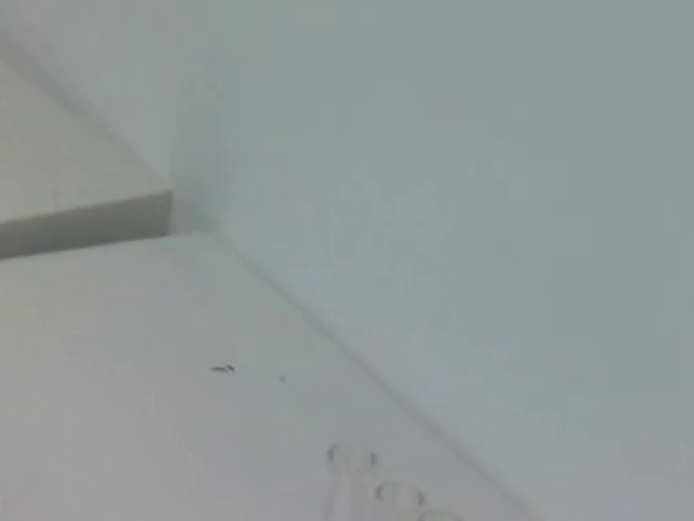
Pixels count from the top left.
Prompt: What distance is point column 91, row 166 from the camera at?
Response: Approx. 102.0cm.

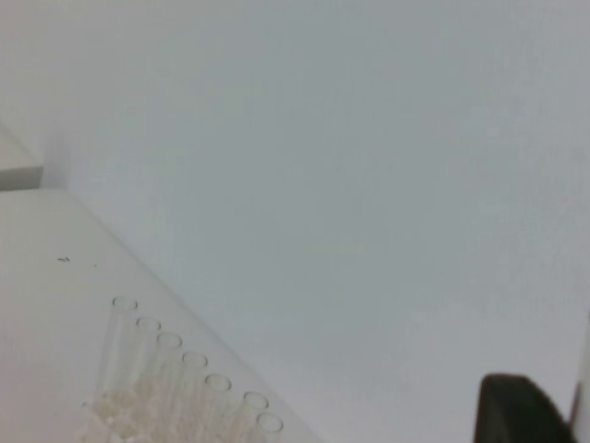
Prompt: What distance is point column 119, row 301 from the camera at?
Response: Approx. 46.9cm.

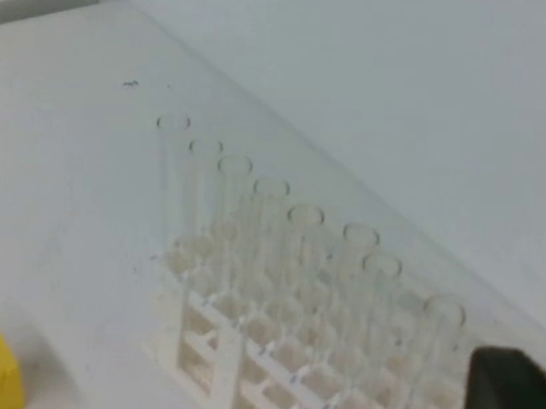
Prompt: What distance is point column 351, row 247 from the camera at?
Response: Approx. 36.8cm.

